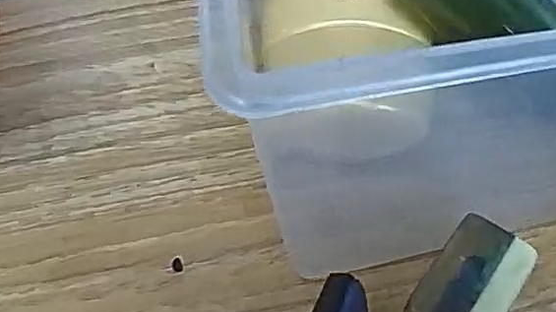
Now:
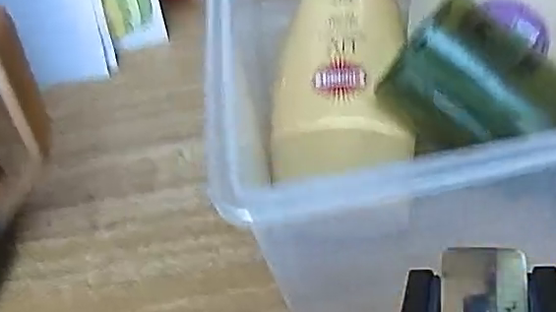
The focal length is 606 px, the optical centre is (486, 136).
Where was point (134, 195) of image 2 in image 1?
[96, 115]
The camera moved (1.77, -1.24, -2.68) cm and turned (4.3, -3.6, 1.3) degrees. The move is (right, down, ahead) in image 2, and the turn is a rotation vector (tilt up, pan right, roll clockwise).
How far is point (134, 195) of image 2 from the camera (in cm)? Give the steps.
Match in image 1: (96, 115)
Lens distortion: too large to triangulate
Depth ≈ 18.1 cm
